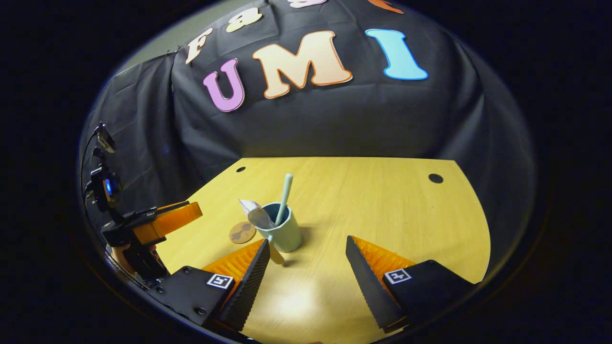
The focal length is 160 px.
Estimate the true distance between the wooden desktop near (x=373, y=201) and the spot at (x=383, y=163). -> ~22.7 cm.
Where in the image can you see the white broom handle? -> I'd need a view that shows the white broom handle, and this one doesn't.
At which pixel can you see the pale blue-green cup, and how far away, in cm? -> (x=285, y=233), 26.1 cm
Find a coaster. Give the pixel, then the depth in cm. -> (x=242, y=232), 36.2 cm
